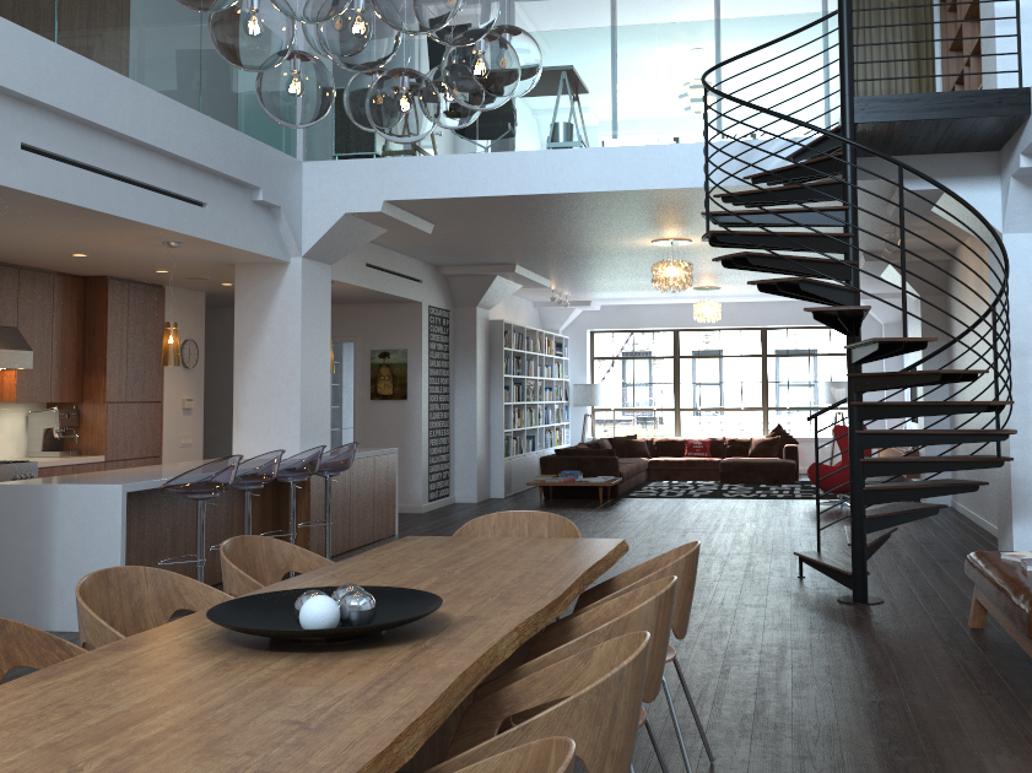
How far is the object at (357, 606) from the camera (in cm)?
278.1
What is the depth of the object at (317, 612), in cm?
271.8
